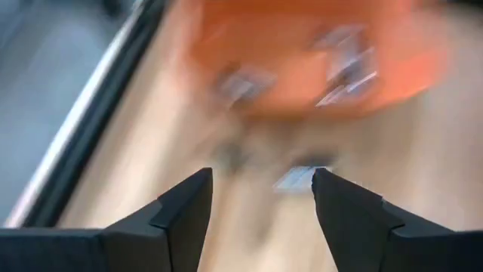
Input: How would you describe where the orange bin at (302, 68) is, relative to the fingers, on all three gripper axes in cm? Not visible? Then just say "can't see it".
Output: right: 5.4, up: 3.6 and forward: 18.1
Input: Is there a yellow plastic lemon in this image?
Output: No.
